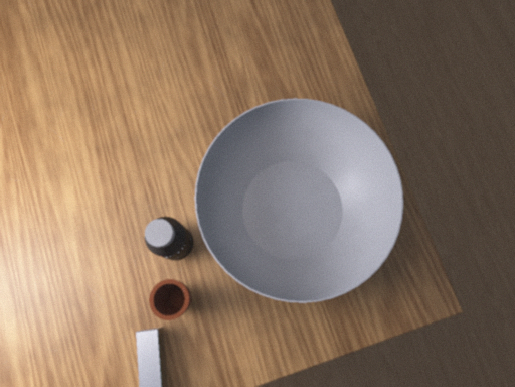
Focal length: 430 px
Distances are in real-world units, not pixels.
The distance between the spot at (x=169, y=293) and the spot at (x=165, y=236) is 11.1 centimetres.
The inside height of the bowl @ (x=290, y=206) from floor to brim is 8.8 centimetres.
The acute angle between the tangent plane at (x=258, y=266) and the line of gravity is 45°.
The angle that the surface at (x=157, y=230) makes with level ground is 0°.
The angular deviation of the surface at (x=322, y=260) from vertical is 52°.
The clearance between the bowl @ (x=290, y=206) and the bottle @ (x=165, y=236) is 2.0 centimetres.
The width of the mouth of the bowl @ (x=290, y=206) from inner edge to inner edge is 23.5 centimetres.
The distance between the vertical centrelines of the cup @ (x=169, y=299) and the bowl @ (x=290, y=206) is 18.8 centimetres.
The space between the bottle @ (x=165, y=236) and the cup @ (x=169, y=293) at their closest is 2.6 centimetres.
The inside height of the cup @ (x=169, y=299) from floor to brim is 6.0 centimetres.
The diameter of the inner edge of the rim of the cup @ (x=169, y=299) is 3.6 centimetres.
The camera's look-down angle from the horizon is 77°.
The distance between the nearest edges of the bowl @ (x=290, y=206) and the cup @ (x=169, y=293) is 4.7 centimetres.
